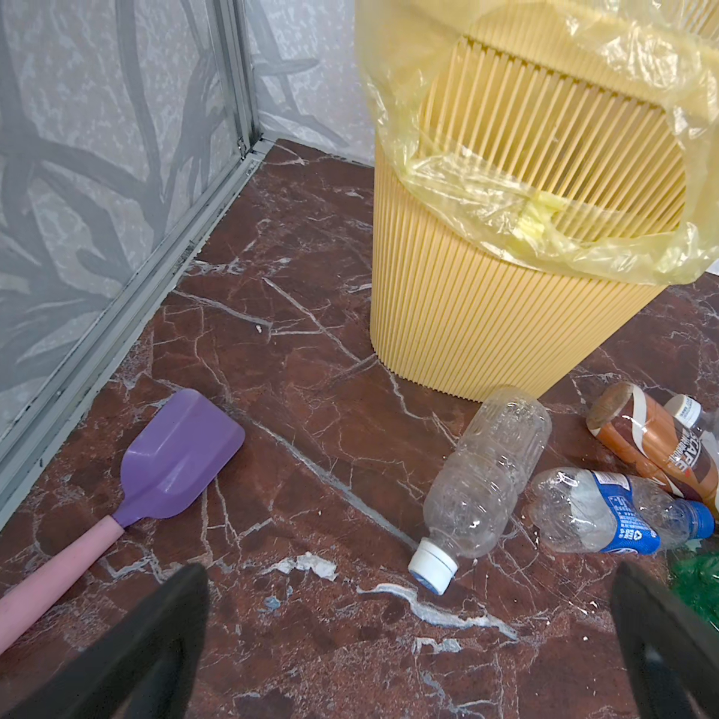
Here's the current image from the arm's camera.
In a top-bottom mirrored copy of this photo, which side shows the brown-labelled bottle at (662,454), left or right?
right
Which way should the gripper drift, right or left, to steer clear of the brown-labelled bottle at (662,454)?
left
